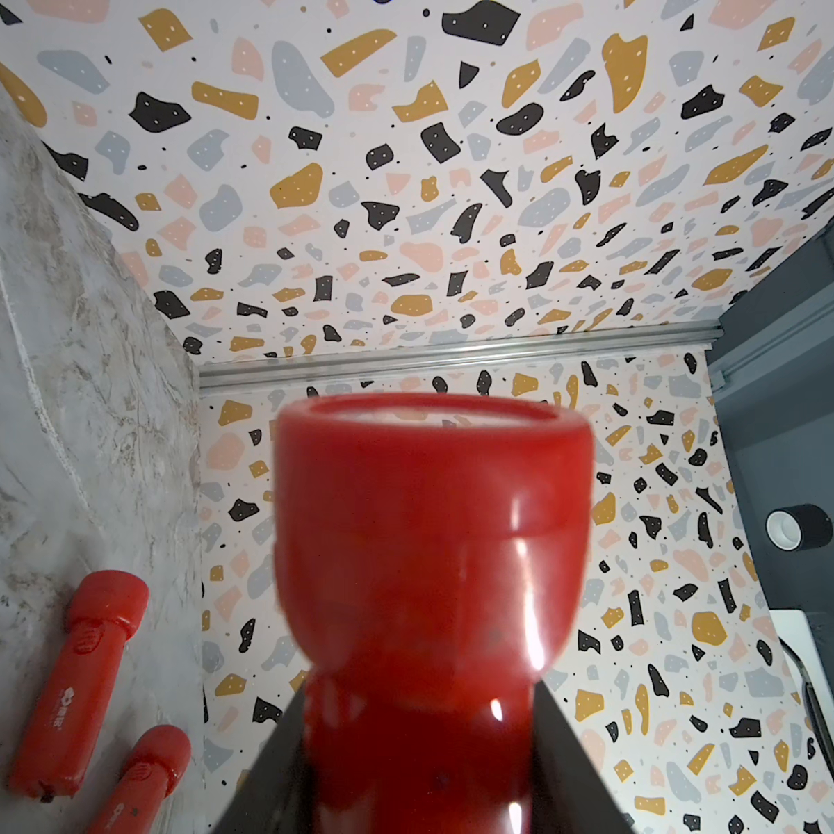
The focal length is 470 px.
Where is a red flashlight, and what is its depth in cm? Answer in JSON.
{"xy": [109, 603], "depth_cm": 31.5}
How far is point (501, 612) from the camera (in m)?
0.060
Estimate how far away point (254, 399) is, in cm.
75.9
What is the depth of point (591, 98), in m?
0.437
